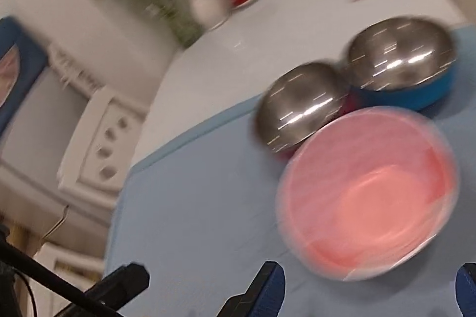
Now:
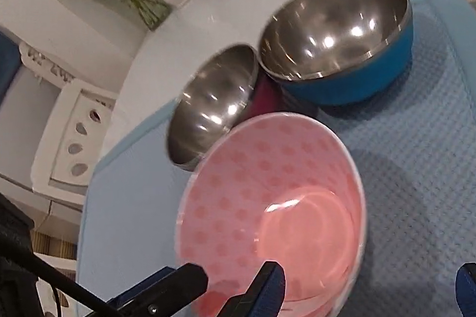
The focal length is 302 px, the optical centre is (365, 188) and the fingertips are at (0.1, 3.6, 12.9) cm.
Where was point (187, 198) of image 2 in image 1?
[291, 174]
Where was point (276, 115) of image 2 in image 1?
[371, 111]
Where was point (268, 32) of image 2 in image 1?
[348, 52]
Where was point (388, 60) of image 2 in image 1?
[436, 85]
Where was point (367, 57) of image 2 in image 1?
[422, 80]
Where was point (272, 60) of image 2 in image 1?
[354, 73]
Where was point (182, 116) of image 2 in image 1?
[269, 111]
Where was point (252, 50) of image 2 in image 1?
[330, 65]
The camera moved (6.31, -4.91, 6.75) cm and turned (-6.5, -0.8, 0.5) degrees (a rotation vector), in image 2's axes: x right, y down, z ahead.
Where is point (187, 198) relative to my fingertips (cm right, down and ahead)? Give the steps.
In image 1: (291, 174)
Lens distortion: too large to triangulate
Depth by eye ≈ 17.9 cm
Right of the camera ≈ -12.1 cm
Down from the camera ≈ 0.7 cm
From the fingertips = (right, down, depth) − fingertips = (-12.1, 0.7, 17.9) − (0.1, 3.6, 12.9) = (-12.2, -2.9, 5.0) cm
Would the fingertips close on that exact spot? no
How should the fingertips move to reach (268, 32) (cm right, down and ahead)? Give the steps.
In image 1: (348, 52)
Lens distortion: too large to triangulate
Depth by eye ≈ 21.0 cm
Right of the camera ≈ -7.8 cm
Down from the camera ≈ -12.5 cm
From the fingertips = (right, down, depth) − fingertips = (-7.8, -12.5, 21.0) − (0.1, 3.6, 12.9) = (-7.9, -16.1, 8.1) cm
Would the fingertips close on that exact spot? no
